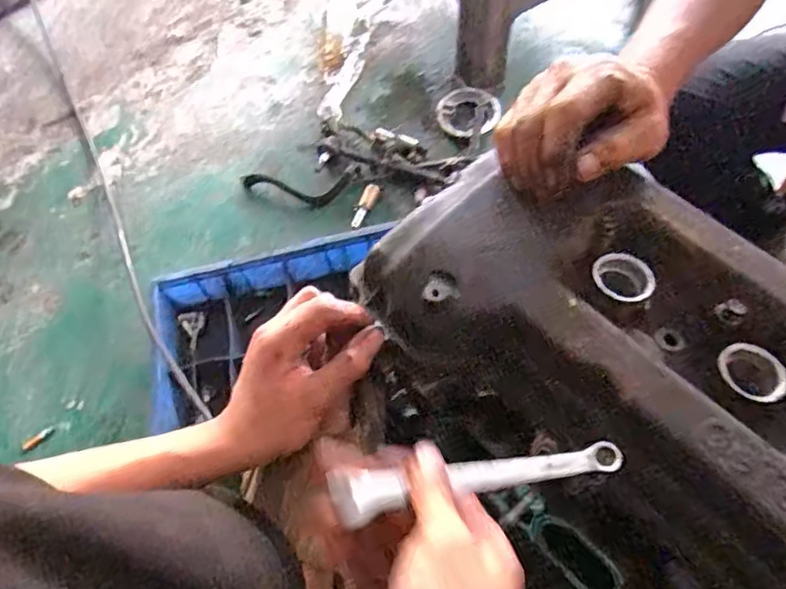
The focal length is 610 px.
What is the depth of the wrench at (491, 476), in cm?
31.2
